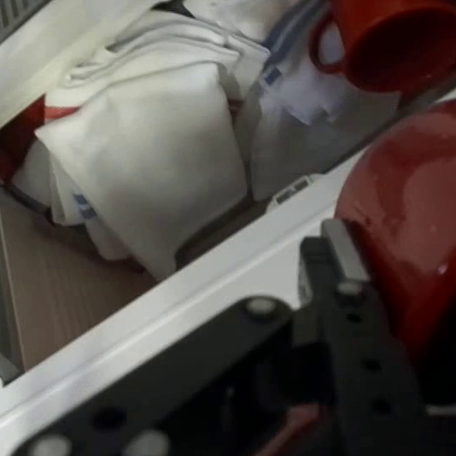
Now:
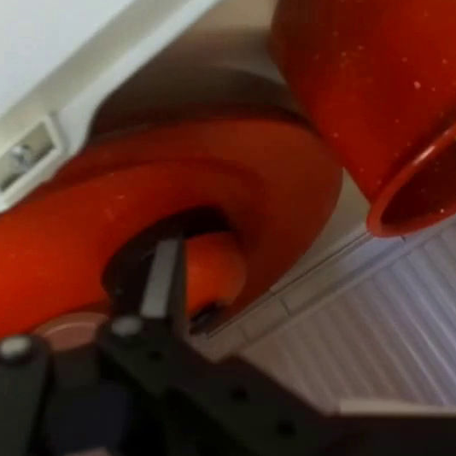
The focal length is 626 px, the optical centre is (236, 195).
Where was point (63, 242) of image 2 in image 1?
hidden
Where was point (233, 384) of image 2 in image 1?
on the gripper
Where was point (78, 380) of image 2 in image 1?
on the gripper
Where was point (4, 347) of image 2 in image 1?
on the gripper
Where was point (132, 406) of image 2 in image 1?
on the gripper
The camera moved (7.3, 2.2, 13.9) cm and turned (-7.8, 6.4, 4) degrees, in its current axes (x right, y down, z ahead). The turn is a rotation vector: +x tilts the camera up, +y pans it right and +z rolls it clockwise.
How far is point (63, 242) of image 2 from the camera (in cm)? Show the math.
In image 1: hidden, so can't triangulate
Depth ~ 25.4 cm
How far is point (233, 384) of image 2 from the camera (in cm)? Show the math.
In image 1: it moves with the camera, so can't triangulate
Depth ~ 9.3 cm
